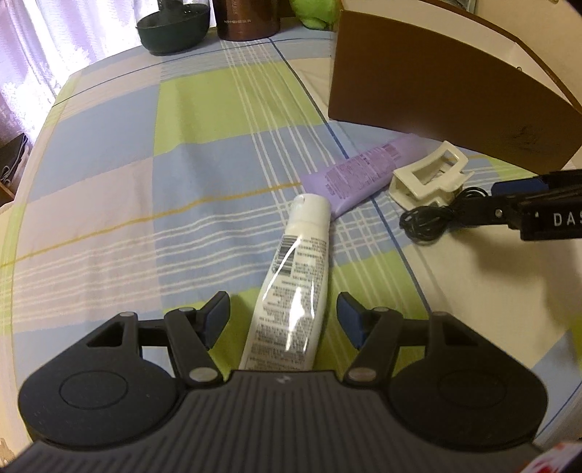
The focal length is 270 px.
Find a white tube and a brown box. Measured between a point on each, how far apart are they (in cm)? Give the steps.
White tube: at (287, 316), depth ≈ 15.9 cm
Brown box: at (431, 69), depth ≈ 17.7 cm
Difference in the image plane ≈ 22.7 cm
Depth difference = 17.7 - 15.9 = 1.8 cm
Distance = sqrt(difference in the image plane^2 + depth difference^2) = sqrt(22.7^2 + 1.8^2) = 22.8 cm
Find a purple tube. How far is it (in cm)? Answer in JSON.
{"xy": [346, 183], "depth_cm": 20.5}
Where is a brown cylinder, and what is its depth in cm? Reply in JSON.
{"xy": [241, 20], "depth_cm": 32.3}
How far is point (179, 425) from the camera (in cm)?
4.2
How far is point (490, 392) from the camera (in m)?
0.043
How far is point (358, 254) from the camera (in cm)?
18.9
